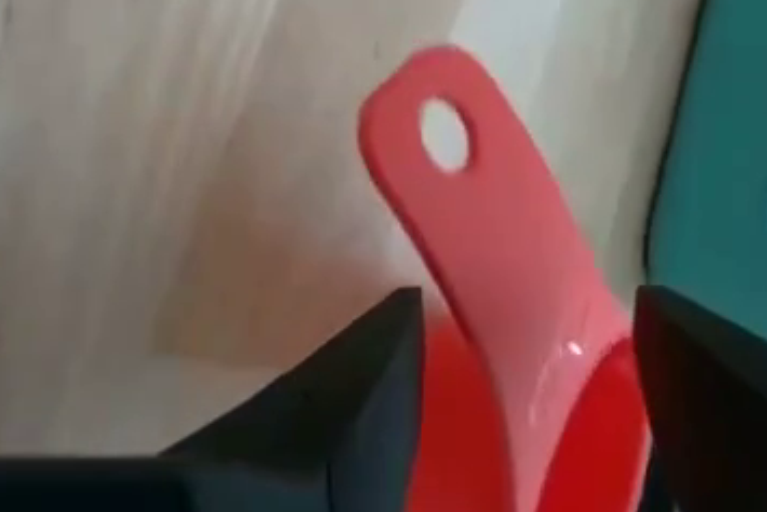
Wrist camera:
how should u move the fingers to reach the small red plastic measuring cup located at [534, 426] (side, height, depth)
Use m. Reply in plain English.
0.002 meters right, 0.017 meters down and 0.006 meters back from the fingertips.
